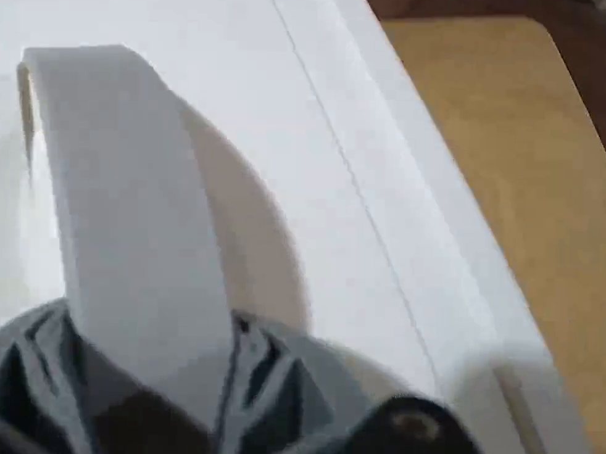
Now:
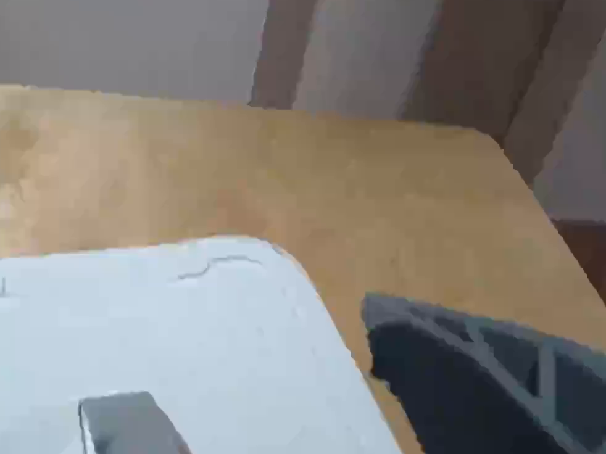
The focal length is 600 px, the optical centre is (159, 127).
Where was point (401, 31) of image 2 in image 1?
out of view
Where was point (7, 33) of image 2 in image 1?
out of view
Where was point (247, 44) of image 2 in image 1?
out of view
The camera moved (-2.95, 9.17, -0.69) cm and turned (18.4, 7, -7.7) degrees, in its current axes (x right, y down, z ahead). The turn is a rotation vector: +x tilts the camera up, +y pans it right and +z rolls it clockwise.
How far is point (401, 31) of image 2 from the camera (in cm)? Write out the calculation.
Match in image 1: out of view, so can't triangulate
Depth ≈ 149.9 cm
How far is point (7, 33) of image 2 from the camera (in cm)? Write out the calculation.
Match in image 1: out of view, so can't triangulate
Depth ≈ 148.2 cm
